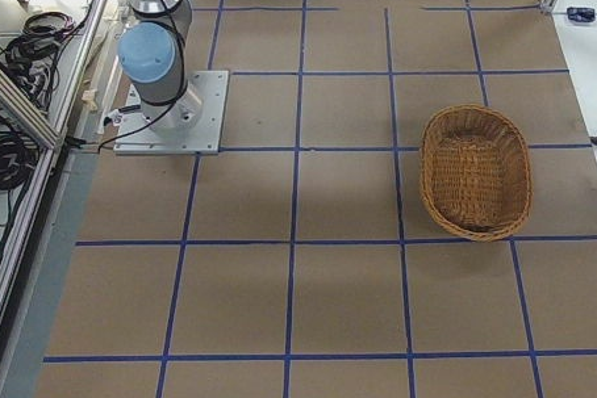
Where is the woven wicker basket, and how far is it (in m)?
(476, 172), 1.126 m
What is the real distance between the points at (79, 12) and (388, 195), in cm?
200.5
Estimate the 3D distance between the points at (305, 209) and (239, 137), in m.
0.26
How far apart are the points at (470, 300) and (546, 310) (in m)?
0.15
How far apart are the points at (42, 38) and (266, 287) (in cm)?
194.1
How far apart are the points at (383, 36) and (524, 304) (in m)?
0.80
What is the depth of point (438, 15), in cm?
140.5
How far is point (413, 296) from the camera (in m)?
1.00
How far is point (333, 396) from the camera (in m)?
0.91
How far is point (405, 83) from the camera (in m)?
1.28
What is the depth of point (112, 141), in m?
1.19
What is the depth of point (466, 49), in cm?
134.4
